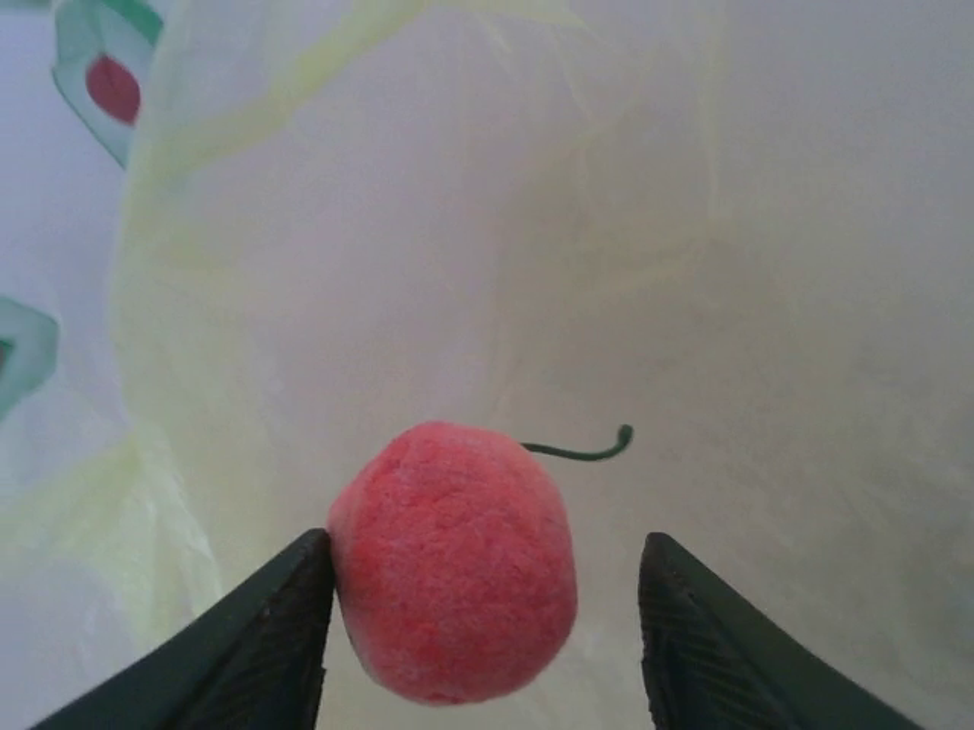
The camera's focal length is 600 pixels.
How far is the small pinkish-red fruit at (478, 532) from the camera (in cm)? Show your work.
Physical size ≈ 4.2 cm
Edge pixels: (474, 702), (481, 430)
Size in pixels = √((481 − 474)² + (702 − 430)²) = 272 px
Distance from the camera = focal length × physical size / size in pixels = 600 × 4.2 / 272 = 9.3 cm
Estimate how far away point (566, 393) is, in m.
0.171
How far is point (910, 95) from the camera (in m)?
0.139
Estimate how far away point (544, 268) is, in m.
0.191
